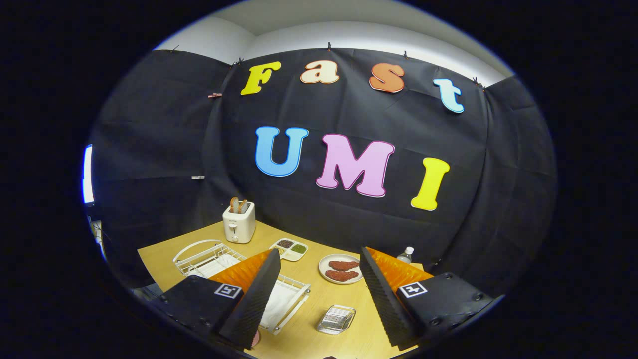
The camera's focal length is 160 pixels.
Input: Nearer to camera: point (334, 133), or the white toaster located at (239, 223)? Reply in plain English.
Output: The closer one is the white toaster located at (239, 223).
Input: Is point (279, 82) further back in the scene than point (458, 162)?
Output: Yes.
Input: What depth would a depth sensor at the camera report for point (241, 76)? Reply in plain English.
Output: I'd say 783 millimeters.
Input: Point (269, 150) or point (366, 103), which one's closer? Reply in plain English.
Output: The nearer one is point (366, 103).
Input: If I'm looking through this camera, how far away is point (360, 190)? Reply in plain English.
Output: I'd say 739 millimeters.
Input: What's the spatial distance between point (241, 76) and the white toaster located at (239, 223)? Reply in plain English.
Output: Just about 1106 millimeters.
